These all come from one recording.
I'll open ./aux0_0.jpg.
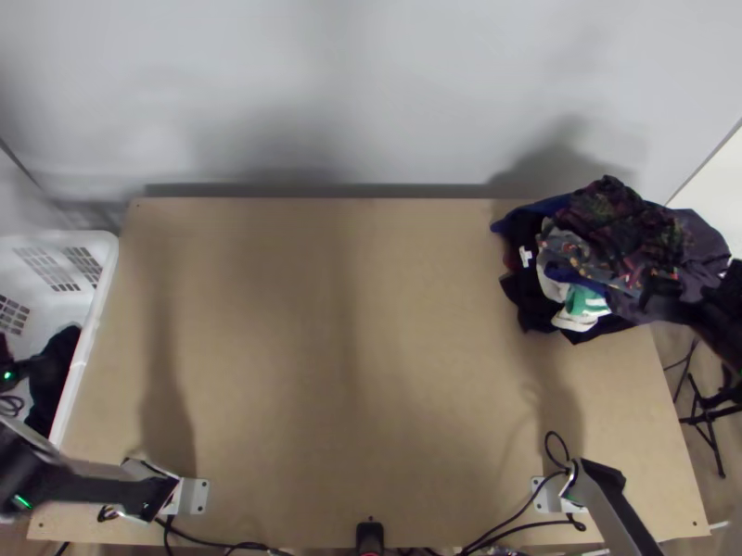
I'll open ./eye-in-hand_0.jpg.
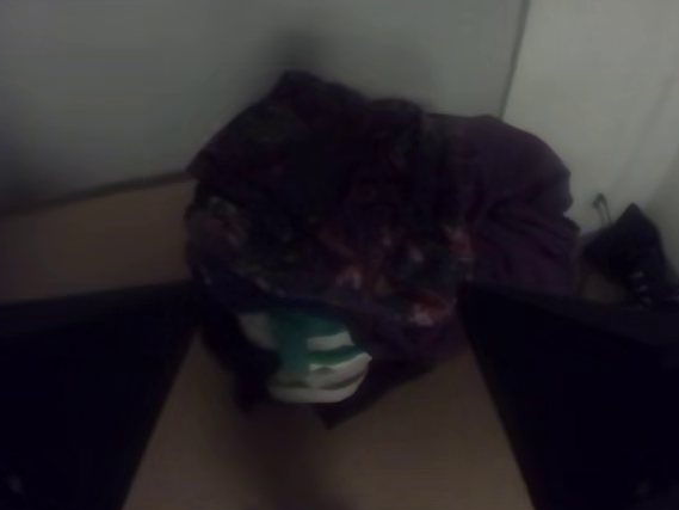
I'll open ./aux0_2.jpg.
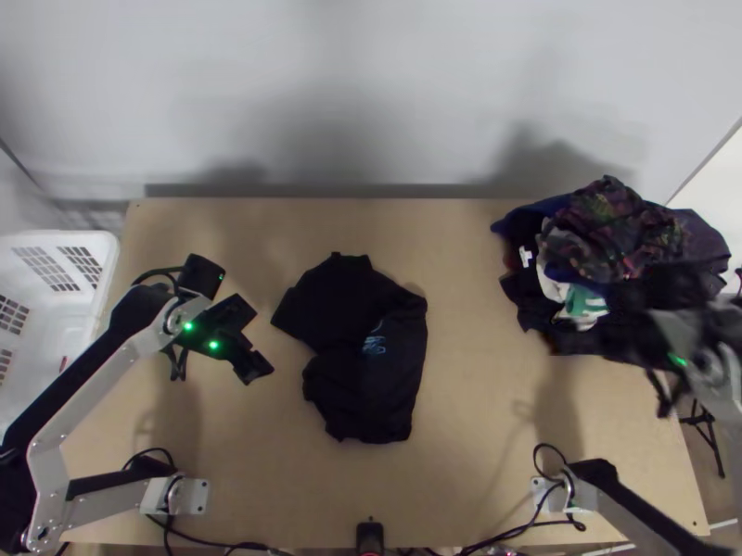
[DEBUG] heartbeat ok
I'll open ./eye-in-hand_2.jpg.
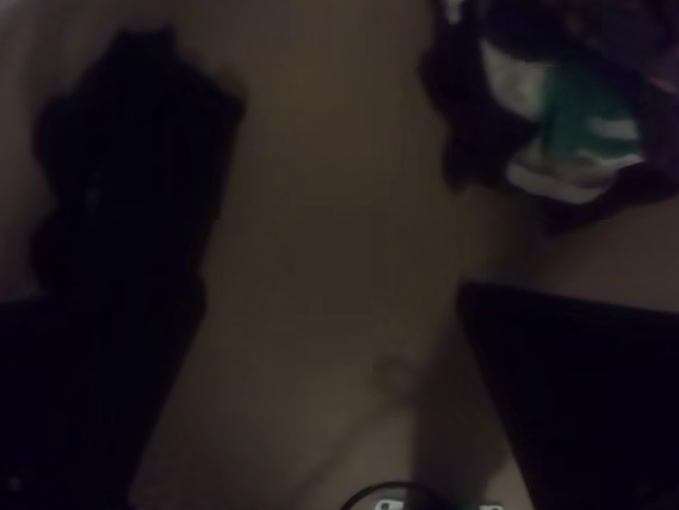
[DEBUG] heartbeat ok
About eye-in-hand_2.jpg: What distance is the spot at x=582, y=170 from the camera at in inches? In camera coordinates, the spot at x=582, y=170 has a depth of 9.4 inches.
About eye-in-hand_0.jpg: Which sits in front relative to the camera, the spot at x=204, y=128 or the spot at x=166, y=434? Looking at the spot at x=204, y=128 and the spot at x=166, y=434, the camera sits closer to the spot at x=166, y=434.
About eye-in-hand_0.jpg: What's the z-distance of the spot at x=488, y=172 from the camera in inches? The camera sees the spot at x=488, y=172 at a depth of 12.7 inches.
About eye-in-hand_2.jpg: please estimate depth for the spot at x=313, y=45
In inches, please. Measured from the camera, the spot at x=313, y=45 is 15.0 inches away.
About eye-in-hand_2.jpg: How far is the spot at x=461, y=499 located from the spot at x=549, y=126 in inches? The Euclidean distance from the spot at x=461, y=499 to the spot at x=549, y=126 measures 12.5 inches.
